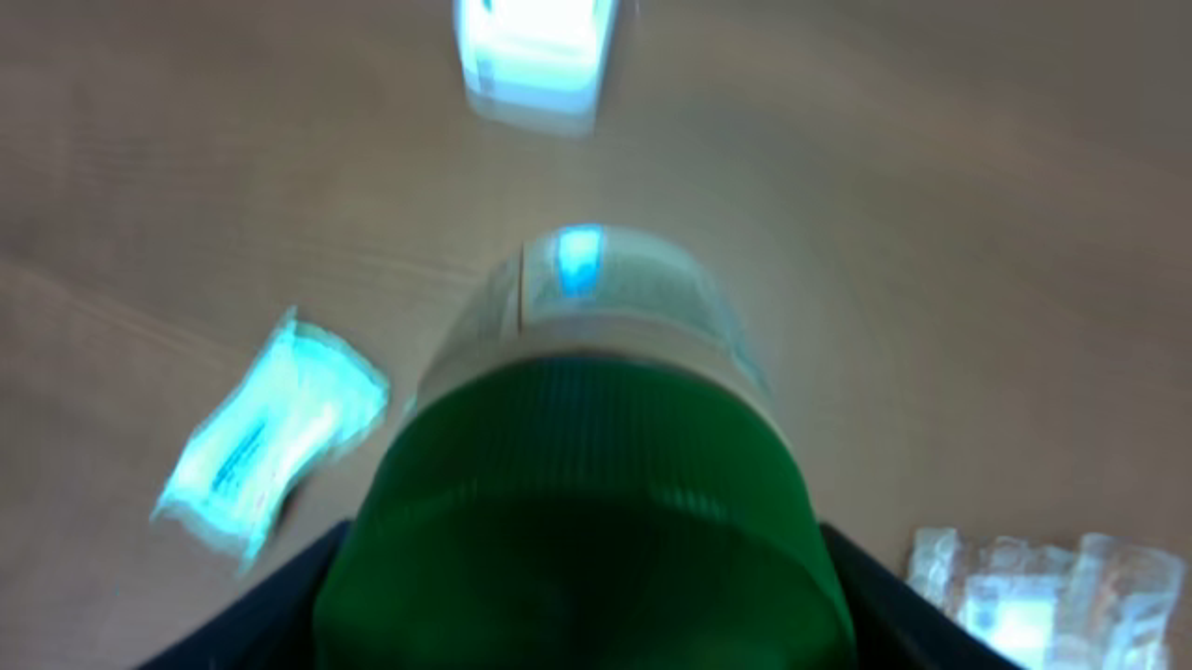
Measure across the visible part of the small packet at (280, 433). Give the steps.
True span ≈ 14.4 cm
Opposite edges: (200, 537), (348, 346)
Span in pixels = √((348 - 200)² + (537 - 346)²) = 242 px
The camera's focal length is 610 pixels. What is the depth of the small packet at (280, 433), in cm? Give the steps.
Distance from the camera = focal length × true span / span in pixels = 610 × 14.4 / 242 = 36.3 cm
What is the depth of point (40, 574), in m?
0.355
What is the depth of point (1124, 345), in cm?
42.9
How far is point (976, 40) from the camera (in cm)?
47.6
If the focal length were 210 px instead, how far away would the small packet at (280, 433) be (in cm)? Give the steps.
Distance from the camera = focal length × true span / span in pixels = 210 × 14.4 / 242 = 12.5 cm
